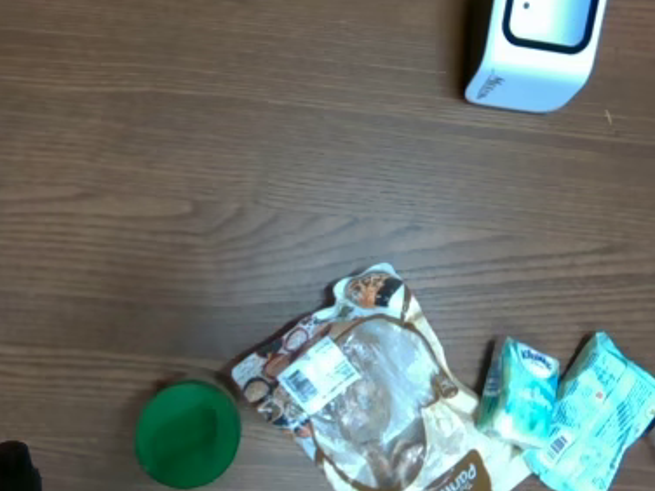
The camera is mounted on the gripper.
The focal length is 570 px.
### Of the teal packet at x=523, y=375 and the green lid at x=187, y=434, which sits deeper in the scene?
teal packet

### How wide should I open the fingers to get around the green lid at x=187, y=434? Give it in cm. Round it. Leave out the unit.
6

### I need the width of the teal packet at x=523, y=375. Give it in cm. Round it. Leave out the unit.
5

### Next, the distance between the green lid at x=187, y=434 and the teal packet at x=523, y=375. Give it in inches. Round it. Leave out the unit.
10

